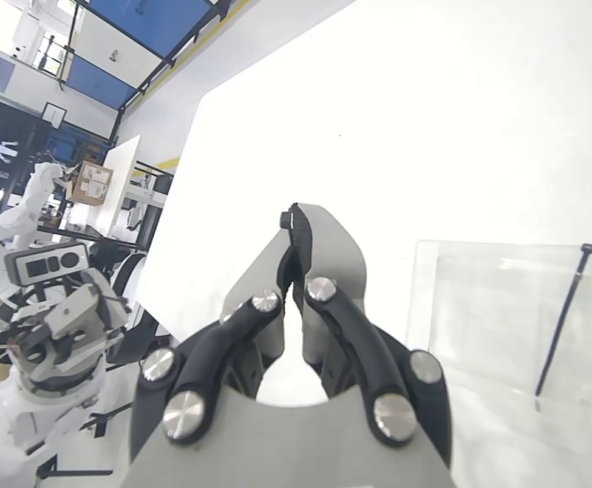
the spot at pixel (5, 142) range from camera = 11.0 ft
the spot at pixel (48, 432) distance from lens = 1.2 ft
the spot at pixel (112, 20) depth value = 9.2 ft
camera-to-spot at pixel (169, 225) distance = 2.2 ft
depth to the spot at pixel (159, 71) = 11.8 ft
